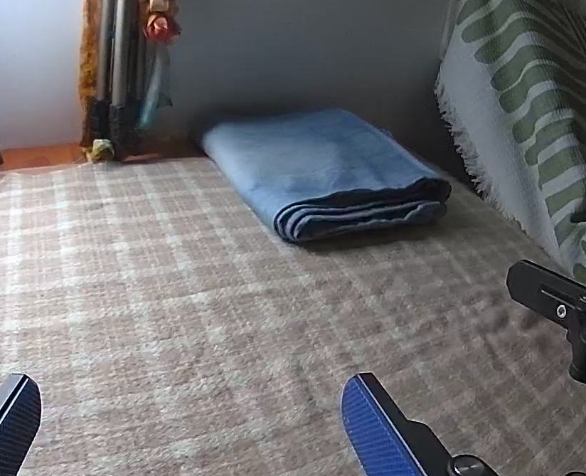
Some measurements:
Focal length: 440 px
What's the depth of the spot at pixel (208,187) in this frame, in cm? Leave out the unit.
43.6
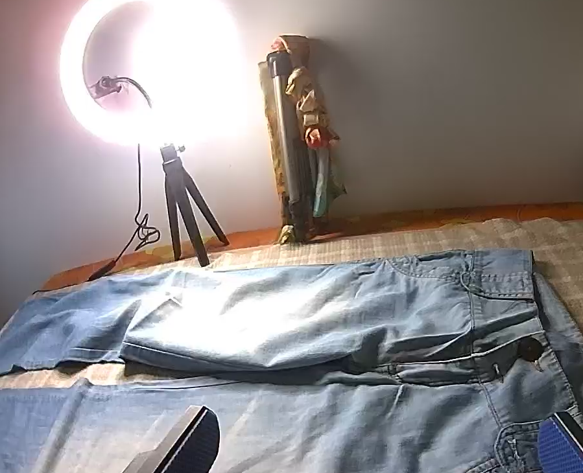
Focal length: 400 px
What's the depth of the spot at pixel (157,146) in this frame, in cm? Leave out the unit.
65.3
